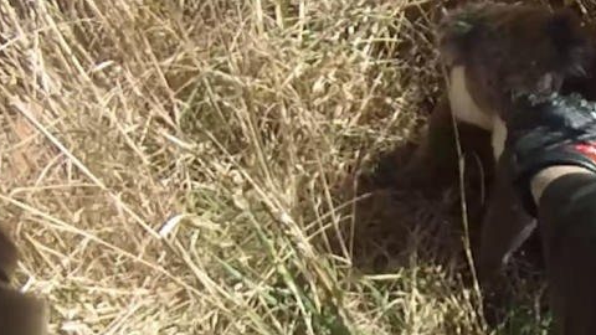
Roughly how far is the black glove @ column 556, row 137 from the koala @ column 487, row 96 in the actual scene? Answer: 0.10 meters.
Checking: how far is the black glove @ column 556, row 137 from my camera right now? Answer: 1.40 meters.
